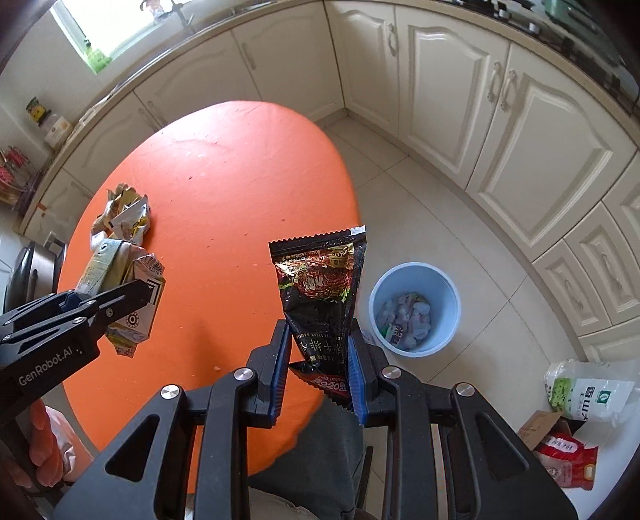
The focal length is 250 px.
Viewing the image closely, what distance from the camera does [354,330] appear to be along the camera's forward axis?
0.10m

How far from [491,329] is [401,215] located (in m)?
0.56

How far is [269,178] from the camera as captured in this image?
0.22 meters

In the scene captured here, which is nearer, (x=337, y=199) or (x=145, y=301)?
(x=145, y=301)

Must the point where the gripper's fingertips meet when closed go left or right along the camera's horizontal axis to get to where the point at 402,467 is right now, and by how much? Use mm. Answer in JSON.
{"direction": "right", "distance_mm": 19}

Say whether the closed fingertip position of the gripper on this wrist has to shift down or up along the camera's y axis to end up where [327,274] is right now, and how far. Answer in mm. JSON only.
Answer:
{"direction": "up", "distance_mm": 32}

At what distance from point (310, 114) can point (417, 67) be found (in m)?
0.63

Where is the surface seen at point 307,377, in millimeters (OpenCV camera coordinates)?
(-3, 48, 96)

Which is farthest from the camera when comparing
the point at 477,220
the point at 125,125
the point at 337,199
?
the point at 477,220

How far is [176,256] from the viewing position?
21.3 centimetres

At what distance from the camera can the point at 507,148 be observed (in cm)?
50.2

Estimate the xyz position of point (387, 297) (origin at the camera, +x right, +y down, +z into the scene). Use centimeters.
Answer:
(21.9, 10.4, 72.8)

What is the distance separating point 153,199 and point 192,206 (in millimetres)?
84

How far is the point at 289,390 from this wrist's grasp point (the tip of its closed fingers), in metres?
0.05

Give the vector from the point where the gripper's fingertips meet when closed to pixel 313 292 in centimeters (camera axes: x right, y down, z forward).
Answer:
(-0.2, -2.5, -2.9)

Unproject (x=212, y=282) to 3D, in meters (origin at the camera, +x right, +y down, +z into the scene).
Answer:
(-0.085, 0.016, 0.192)

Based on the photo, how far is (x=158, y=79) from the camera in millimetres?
560

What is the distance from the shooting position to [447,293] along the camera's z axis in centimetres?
57.8

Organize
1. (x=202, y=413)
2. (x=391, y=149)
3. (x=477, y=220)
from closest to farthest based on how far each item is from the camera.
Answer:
(x=202, y=413) → (x=477, y=220) → (x=391, y=149)

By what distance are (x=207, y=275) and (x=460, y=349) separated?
0.82 m

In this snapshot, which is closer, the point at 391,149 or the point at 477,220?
the point at 477,220

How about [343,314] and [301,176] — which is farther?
[301,176]

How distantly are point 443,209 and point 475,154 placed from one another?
0.943 ft

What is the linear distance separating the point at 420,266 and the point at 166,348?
58.0 cm

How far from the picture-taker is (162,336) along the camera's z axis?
0.603 feet

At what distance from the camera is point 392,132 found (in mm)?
985

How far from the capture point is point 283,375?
8.4 cm
